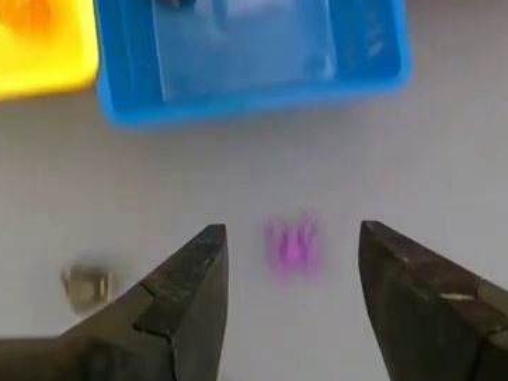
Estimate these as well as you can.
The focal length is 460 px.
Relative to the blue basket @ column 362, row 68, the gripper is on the left.
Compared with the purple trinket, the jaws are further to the left in the image.
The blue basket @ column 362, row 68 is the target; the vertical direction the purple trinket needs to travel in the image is up.
